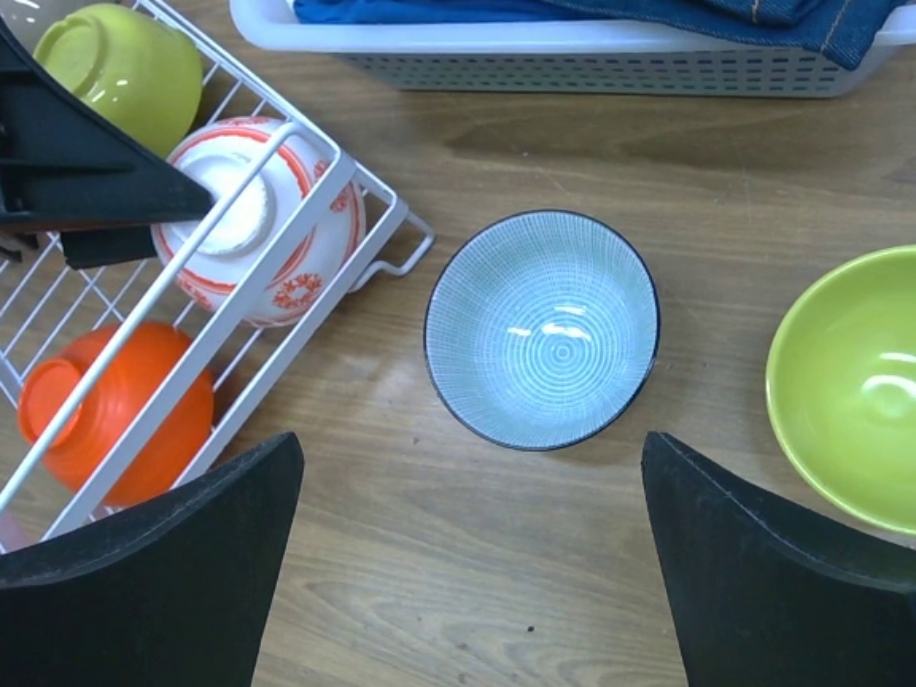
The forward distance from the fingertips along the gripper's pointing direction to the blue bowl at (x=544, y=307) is 5.9 inches.
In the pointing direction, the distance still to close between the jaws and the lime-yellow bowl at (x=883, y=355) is 3.7 inches.
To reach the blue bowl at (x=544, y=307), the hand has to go right.
